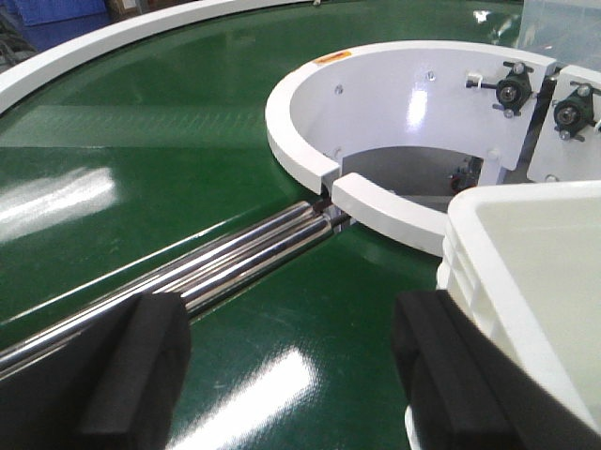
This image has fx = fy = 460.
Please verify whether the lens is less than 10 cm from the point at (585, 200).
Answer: No.
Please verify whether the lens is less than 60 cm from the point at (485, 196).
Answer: Yes.
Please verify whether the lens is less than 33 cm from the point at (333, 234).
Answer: No.
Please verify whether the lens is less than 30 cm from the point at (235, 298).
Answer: No.
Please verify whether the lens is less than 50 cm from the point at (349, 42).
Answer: No.
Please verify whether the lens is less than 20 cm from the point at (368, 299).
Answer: No.
